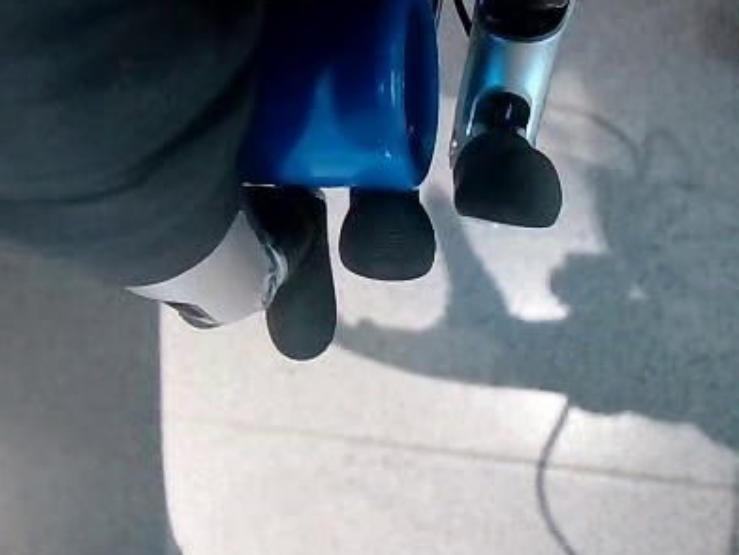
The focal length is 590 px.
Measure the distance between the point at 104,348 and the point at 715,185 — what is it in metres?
0.45

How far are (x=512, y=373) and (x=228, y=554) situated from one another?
0.26 metres

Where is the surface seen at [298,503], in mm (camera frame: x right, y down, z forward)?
(-55, 172, 448)

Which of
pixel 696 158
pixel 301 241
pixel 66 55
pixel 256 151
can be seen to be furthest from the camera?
pixel 696 158

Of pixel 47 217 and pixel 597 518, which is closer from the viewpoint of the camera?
pixel 47 217

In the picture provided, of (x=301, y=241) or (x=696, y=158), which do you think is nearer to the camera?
(x=301, y=241)

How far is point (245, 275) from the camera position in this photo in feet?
0.30

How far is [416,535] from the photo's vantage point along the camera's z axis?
43.8 cm

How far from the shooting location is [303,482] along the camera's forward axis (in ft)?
1.46

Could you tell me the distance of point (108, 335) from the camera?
462 millimetres

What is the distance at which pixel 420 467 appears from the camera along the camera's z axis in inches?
17.06

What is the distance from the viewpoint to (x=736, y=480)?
414mm

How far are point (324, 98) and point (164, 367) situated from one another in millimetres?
414

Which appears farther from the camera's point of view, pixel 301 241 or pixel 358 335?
pixel 358 335

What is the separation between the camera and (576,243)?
0.41 meters

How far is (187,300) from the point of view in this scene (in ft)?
0.28

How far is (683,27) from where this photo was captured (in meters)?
0.39

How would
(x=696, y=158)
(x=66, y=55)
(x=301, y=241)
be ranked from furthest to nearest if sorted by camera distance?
(x=696, y=158) > (x=301, y=241) > (x=66, y=55)

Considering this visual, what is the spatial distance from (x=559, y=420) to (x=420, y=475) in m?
0.10

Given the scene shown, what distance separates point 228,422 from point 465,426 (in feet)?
0.59

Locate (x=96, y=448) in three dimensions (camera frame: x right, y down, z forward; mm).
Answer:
(-227, 142, 476)

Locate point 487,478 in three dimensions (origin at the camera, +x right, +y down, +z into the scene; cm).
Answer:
(8.3, 14.3, 43.1)

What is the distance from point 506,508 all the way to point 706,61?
31.9cm
